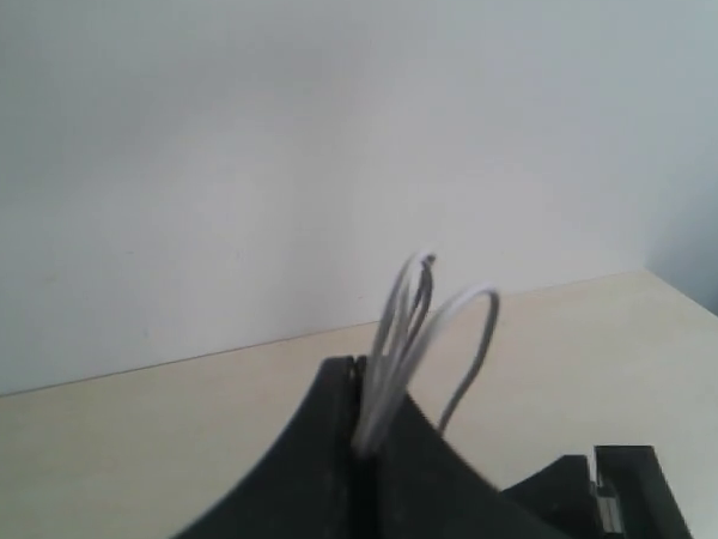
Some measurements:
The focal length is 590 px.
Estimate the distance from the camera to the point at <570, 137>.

73.7 cm

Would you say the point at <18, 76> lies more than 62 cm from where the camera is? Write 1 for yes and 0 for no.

0

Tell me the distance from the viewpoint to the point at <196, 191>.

54.1 cm

